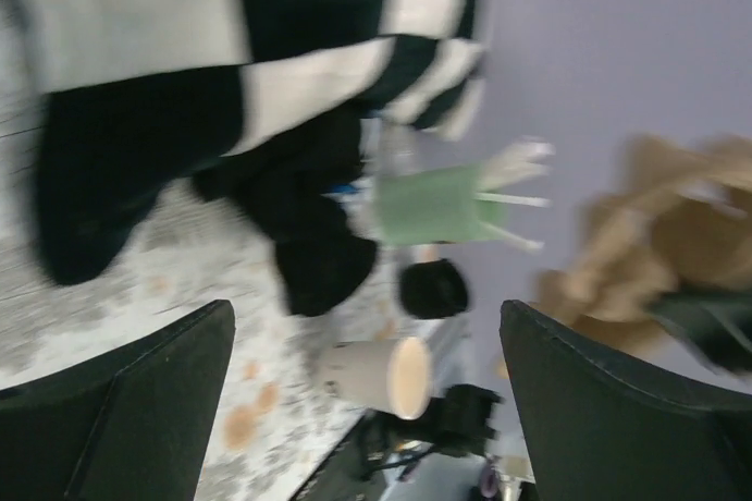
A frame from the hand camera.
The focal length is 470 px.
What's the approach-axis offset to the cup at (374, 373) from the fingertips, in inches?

5

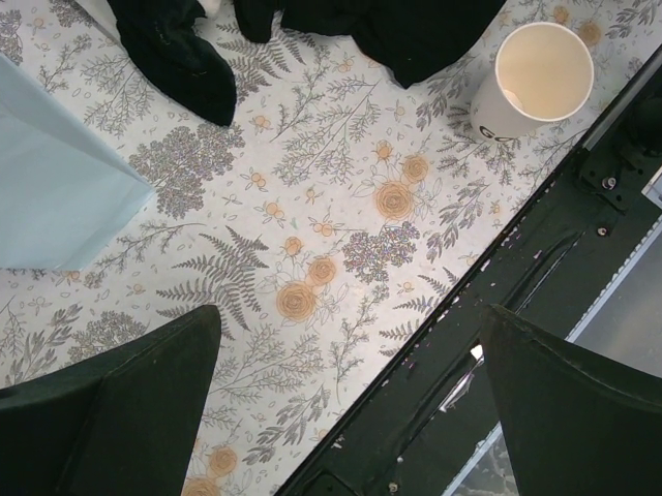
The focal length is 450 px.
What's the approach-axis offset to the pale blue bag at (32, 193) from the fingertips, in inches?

6

